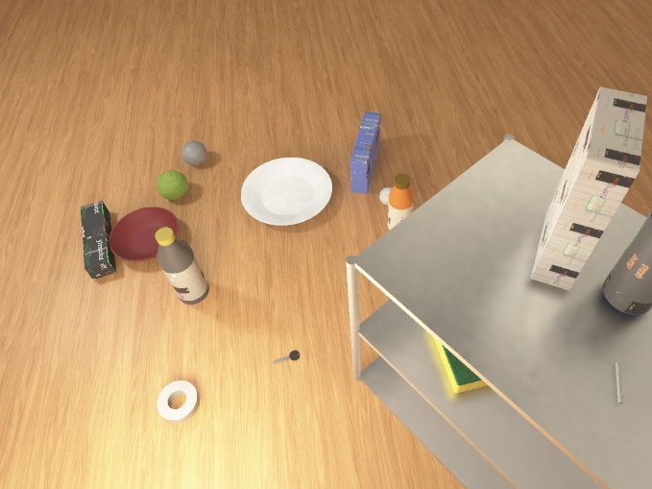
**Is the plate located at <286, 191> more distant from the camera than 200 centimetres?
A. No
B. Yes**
A.

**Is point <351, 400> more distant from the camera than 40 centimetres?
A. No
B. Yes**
B.

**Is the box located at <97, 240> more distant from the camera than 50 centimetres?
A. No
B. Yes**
B.

